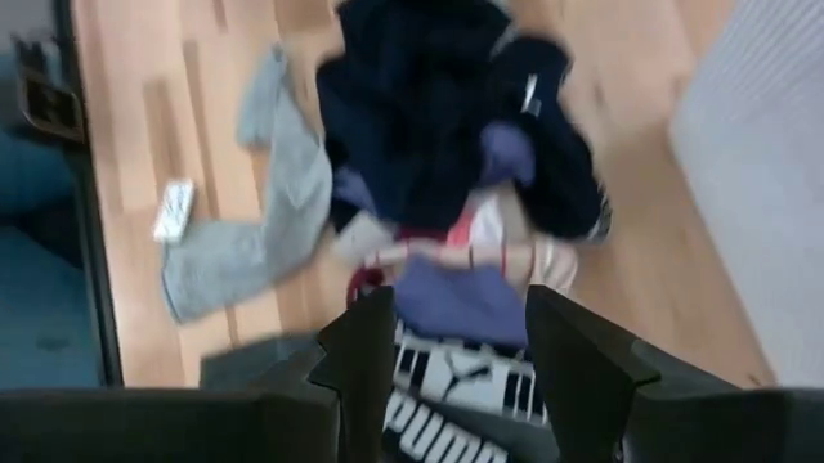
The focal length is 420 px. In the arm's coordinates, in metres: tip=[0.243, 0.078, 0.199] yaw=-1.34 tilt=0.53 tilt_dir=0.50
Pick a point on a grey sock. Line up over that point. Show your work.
Grey sock: pixel (233, 256)
Going straight down, the gripper lands at: (474, 299)
Gap right in the picture ≈ -0.177 m
Gap up in the picture ≈ 0.031 m
Picture right, in the arm's axes = (cos(yaw), sin(yaw)) = (cos(-1.34), sin(-1.34)) = (0.229, -0.973)
Picture up, in the arm's axes = (-sin(yaw), cos(yaw)) = (0.973, 0.229)
Move = gap right × picture right + gap up × picture up = -0.177 × (0.229, -0.973) + 0.031 × (0.973, 0.229) = (-0.010, 0.179) m
New position = tip + move = (0.243, 0.078) + (-0.010, 0.179) = (0.233, 0.257) m
Length of the move = √((-0.010)² + 0.179²) = 0.179 m
Lined up before moving (within 0.02 m)? 0.179 ≥ 0.02, so no
